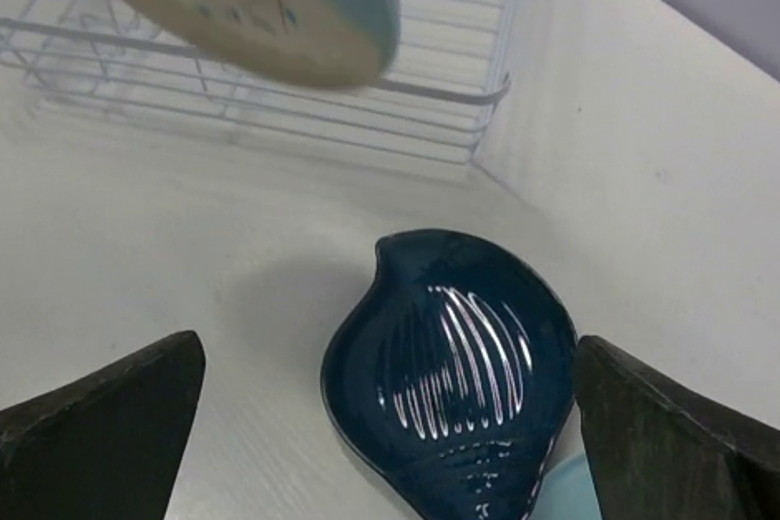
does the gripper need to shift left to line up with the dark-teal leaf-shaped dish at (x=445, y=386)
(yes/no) no
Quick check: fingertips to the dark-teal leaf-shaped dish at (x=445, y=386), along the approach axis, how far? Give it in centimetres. 11.9 centimetres
